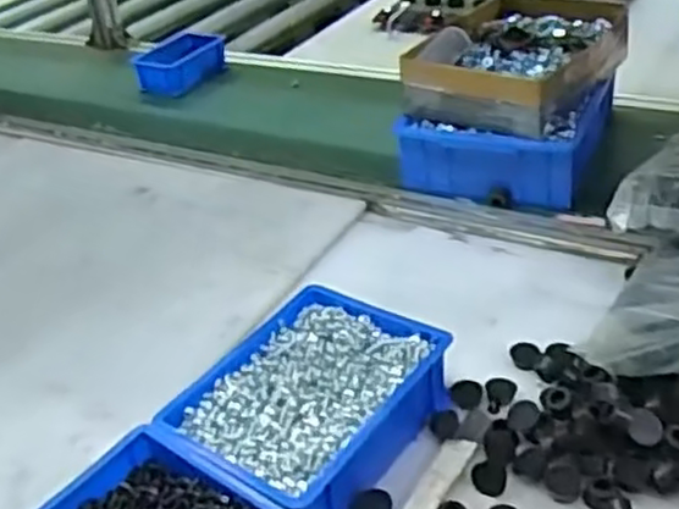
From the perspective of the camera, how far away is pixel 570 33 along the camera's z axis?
3.142ft

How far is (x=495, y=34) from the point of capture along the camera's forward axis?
0.96 m

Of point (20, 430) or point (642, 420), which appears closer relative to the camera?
point (642, 420)

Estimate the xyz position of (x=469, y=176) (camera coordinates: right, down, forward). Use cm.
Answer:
(14.4, -8.8, 92.7)

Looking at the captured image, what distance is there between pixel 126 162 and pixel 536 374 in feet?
2.19

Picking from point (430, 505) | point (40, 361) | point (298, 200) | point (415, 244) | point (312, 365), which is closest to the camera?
point (430, 505)

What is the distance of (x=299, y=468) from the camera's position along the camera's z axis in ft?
1.93

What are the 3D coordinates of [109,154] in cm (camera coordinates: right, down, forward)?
(-33.0, -14.4, 117.6)

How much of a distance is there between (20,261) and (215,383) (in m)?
0.38

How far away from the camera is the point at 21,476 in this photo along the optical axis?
695mm

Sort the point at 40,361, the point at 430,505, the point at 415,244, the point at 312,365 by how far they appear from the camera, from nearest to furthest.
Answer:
the point at 430,505 → the point at 312,365 → the point at 40,361 → the point at 415,244

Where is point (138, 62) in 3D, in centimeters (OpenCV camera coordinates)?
(-33.2, -31.7, 134.0)

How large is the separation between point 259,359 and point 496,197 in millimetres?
363

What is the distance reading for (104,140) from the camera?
1234 mm

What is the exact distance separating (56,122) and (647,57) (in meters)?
0.94

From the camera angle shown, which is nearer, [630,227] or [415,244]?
[630,227]

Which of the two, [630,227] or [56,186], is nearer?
[630,227]

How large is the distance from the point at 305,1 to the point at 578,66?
1163mm

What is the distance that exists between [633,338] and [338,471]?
0.25m

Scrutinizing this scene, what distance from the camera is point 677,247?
2.327 feet

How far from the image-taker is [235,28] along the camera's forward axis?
1873 millimetres

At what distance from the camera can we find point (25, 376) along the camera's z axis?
2.516 feet

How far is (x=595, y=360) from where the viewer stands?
26.11 inches
